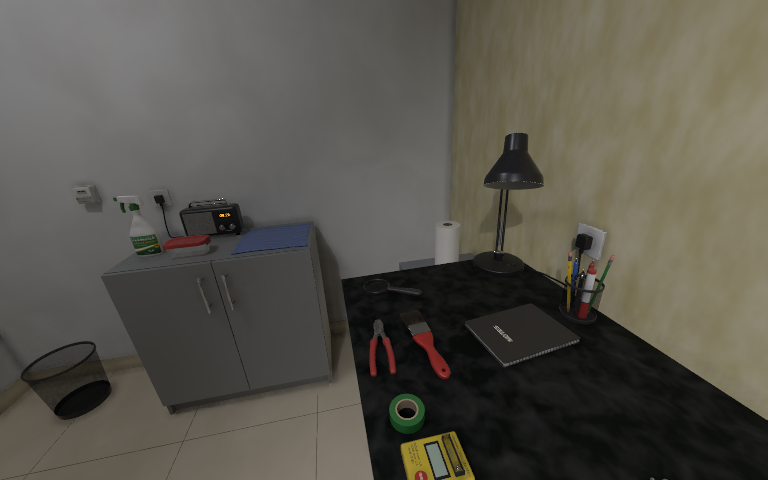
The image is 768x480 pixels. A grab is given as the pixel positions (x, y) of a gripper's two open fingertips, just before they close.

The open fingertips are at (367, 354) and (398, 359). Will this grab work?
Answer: Yes

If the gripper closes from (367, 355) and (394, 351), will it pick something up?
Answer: Yes

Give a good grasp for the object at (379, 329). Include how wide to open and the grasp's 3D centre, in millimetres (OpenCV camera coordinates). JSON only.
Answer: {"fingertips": [[366, 348], [394, 344]], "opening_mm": 65, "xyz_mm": [-8, 250, 672]}

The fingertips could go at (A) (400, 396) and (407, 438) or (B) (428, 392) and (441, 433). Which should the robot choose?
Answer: A

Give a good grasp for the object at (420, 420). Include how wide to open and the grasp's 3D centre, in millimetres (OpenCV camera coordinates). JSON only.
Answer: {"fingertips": [[383, 415], [429, 415]], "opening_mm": 81, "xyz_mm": [41, 312, 510]}

